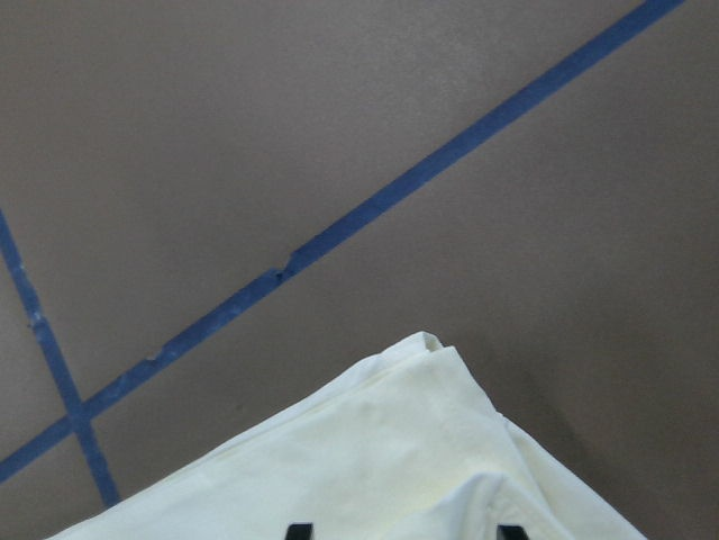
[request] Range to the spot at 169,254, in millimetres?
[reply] The depth is 263 millimetres.
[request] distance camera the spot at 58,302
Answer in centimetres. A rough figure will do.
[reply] I'd estimate 28 centimetres.
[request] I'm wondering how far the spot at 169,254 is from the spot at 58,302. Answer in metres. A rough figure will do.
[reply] It's about 0.07 metres.
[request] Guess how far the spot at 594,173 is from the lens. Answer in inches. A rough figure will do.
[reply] Around 8 inches.
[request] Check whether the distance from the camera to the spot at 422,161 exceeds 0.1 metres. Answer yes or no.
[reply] Yes.
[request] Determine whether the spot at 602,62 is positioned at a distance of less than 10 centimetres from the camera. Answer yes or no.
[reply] No.
